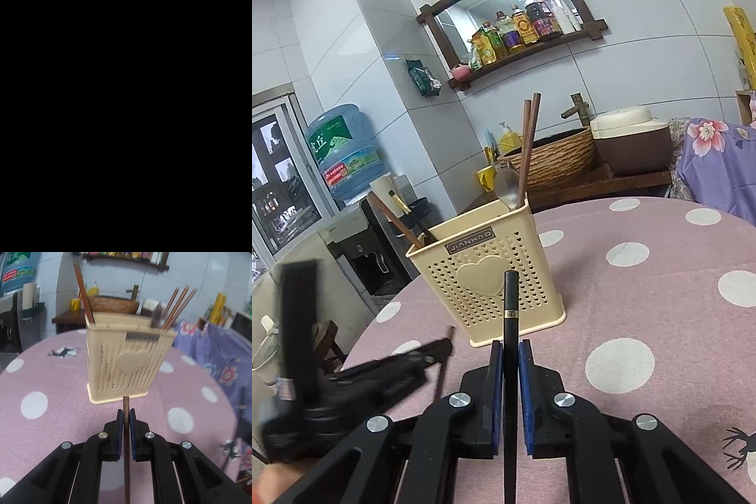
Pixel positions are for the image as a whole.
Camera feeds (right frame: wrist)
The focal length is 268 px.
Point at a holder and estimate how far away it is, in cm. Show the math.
Location: (488, 278)
Opposite edges: (435, 294), (544, 256)
Size in the image = √((544 − 435)² + (294 − 256)²) = 115 px
Actual size ≈ 13.3 cm
Distance = focal length × actual size / size in the image = 268 × 13.3 / 115 = 31.0 cm
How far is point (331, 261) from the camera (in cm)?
100.7
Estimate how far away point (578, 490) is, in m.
0.047
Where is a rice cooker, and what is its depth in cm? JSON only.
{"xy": [631, 135], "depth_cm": 57.1}
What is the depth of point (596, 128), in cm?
63.9
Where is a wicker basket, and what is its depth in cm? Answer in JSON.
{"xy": [553, 152], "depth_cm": 75.4}
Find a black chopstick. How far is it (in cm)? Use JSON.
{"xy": [509, 304], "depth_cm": 13.9}
